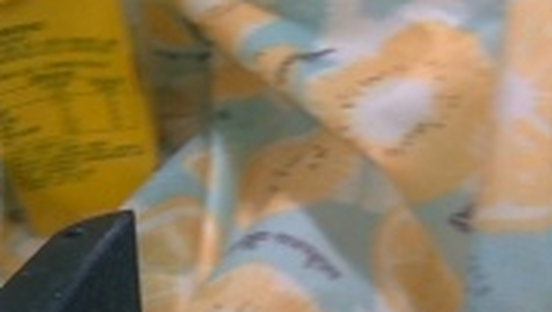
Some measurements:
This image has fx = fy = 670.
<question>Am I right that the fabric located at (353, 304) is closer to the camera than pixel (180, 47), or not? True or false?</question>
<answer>True</answer>
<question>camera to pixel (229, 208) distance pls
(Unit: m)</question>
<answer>0.208</answer>
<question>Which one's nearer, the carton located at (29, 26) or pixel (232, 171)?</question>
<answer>carton located at (29, 26)</answer>
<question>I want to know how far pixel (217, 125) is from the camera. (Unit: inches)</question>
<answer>8.7</answer>
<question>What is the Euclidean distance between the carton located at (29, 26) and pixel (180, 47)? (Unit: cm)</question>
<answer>5.8</answer>
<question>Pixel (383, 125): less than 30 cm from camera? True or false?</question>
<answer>True</answer>
